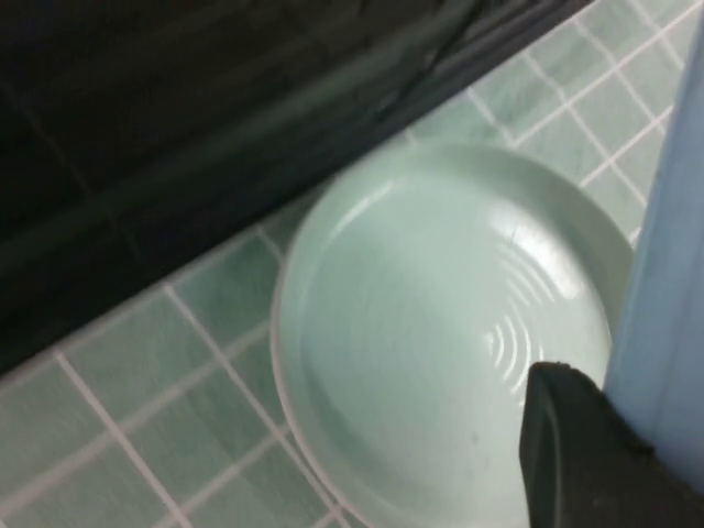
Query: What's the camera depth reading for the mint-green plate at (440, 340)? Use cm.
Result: 29.9 centimeters
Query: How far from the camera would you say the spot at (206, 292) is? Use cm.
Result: 28.1 centimeters
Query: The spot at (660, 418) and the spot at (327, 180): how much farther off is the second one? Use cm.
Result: 22.1 centimeters
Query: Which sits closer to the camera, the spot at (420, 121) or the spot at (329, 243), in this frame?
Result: the spot at (329, 243)
